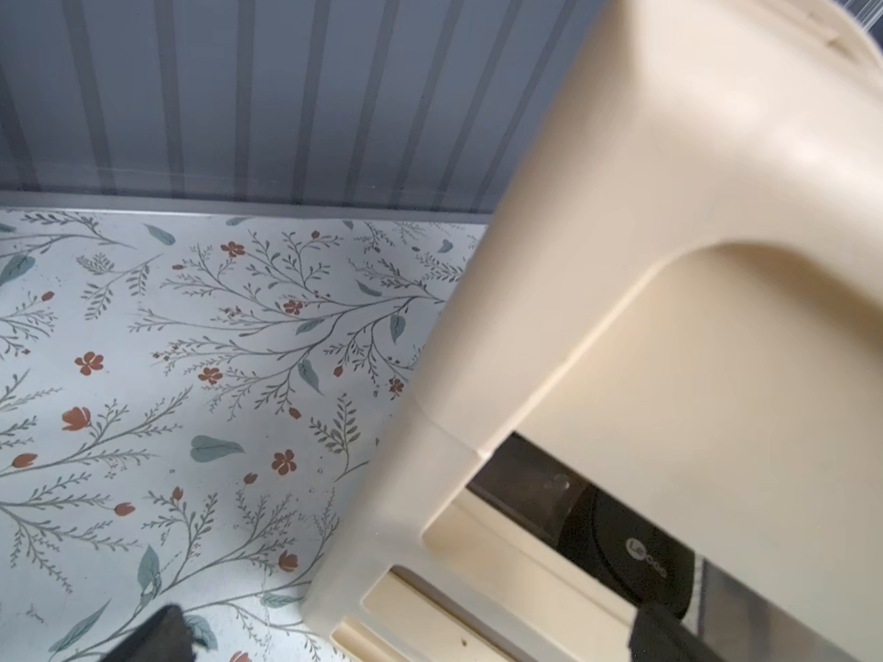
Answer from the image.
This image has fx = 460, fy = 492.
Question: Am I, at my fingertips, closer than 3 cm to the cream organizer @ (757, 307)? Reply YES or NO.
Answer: NO

